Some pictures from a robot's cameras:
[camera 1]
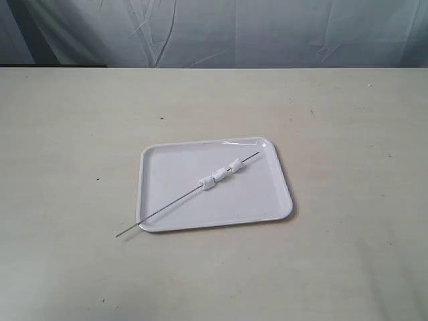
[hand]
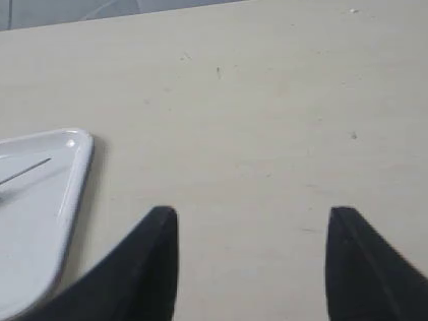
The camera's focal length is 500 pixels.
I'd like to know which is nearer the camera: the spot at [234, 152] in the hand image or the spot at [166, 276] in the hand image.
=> The spot at [166, 276] in the hand image is closer to the camera.
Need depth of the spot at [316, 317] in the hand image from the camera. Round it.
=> Somewhere near 30cm.
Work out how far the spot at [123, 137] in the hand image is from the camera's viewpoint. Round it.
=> The spot at [123, 137] in the hand image sits about 47cm away.
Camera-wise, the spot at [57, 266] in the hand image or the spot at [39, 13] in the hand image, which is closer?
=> The spot at [57, 266] in the hand image.
